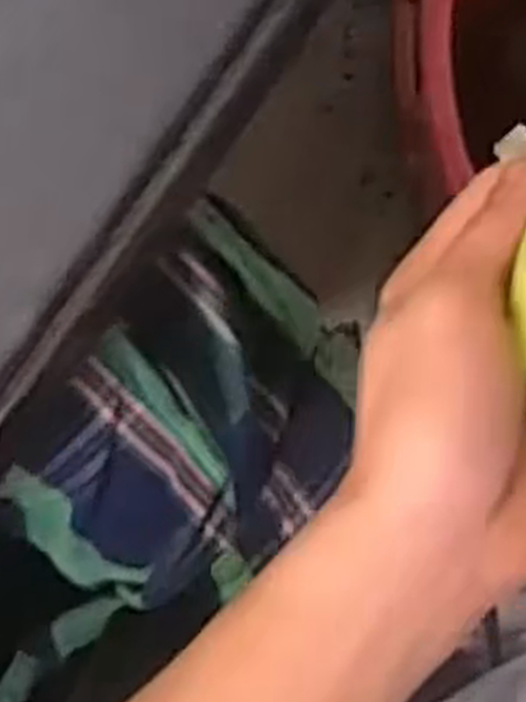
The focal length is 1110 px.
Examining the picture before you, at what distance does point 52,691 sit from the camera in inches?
20.07

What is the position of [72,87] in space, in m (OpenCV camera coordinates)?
(-0.058, -0.080, 0.330)

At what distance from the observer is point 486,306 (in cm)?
31.4

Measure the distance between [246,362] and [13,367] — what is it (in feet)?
0.372

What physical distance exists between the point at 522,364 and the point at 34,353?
0.470ft

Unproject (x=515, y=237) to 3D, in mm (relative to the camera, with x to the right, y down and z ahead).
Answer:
(74, -34, 322)

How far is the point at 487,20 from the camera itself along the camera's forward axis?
0.988 m

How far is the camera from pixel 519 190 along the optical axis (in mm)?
329

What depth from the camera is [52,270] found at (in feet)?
1.087

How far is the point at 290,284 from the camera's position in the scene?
483 millimetres

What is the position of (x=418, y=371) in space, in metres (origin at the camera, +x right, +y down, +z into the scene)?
(0.044, 0.005, 0.312)

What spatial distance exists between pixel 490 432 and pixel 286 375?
150 mm

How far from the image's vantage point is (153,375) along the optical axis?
408mm

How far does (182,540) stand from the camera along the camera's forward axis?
438mm

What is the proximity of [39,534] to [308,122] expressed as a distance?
69.6 centimetres

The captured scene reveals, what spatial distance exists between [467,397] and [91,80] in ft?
0.479

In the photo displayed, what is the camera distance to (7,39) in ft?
1.086

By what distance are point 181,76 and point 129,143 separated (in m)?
0.026
